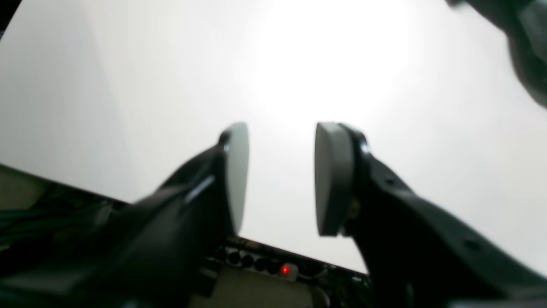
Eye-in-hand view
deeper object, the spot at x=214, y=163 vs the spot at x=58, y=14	the spot at x=58, y=14
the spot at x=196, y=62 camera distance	0.252 metres
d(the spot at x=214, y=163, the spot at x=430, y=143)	0.211 metres
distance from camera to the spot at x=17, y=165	0.232 metres
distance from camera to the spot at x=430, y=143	0.230 metres
